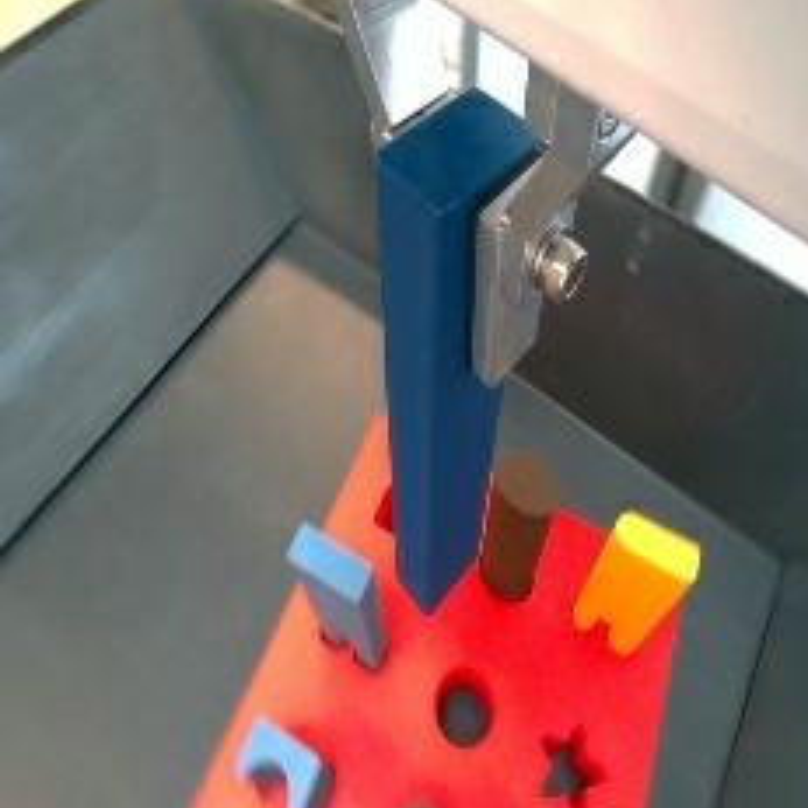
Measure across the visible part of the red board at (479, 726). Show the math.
True span ≈ 23.0 cm
Edges: (278, 631), (645, 805)
Span in the image = √((645 - 278)² + (805 - 631)²) = 406 px
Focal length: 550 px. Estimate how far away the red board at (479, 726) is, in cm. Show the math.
Distance from the camera = focal length · true span / span in the image = 550 · 23.0 / 406 = 31.2 cm
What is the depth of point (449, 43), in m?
0.445
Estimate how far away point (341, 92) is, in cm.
46.5
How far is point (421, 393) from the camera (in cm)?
14.8
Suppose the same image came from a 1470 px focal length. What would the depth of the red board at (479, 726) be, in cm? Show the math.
Distance from the camera = focal length · true span / span in the image = 1470 · 23.0 / 406 = 83.3 cm
